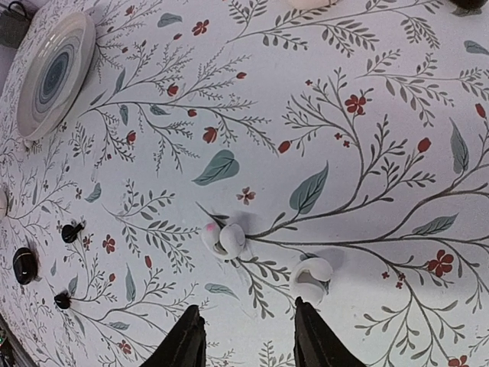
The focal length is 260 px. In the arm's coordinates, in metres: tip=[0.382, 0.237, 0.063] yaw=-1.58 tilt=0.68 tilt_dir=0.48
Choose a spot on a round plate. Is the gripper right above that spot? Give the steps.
Round plate: at (58, 69)
Where the gripper would land: (282, 282)
Offset right in the image: about -0.280 m
Offset up in the image: about 0.231 m
Image right, in the arm's axes = (cos(yaw), sin(yaw)) = (cos(-1.58), sin(-1.58)) = (-0.009, -1.000)
Image up, in the arm's axes = (-sin(yaw), cos(yaw)) = (1.000, -0.009)
Move = offset right * image right + offset up * image up = -0.280 * (-0.009, -1.000) + 0.231 * (1.000, -0.009) = (0.234, 0.278) m
Goal = tip + move = (0.382, 0.237) + (0.234, 0.278) = (0.616, 0.515) m
Length of the move = sqrt(0.234^2 + 0.278^2) = 0.363 m
Lined up (within 0.02 m)? 0.363 >= 0.02, so no
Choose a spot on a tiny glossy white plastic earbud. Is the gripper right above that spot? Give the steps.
Tiny glossy white plastic earbud: at (315, 271)
Where the gripper would land: (282, 282)
Offset right in the image: about 0.019 m
Offset up in the image: about 0.008 m
Image right, in the arm's axes = (cos(yaw), sin(yaw)) = (cos(-1.58), sin(-1.58)) = (-0.009, -1.000)
Image up, in the arm's axes = (-sin(yaw), cos(yaw)) = (1.000, -0.009)
Move = offset right * image right + offset up * image up = 0.019 * (-0.009, -1.000) + 0.008 * (1.000, -0.009) = (0.008, -0.019) m
Goal = tip + move = (0.382, 0.237) + (0.008, -0.019) = (0.390, 0.218) m
Length of the move = sqrt(0.008^2 + (-0.019)^2) = 0.021 m
Lined up (within 0.02 m)? 0.021 >= 0.02, so no
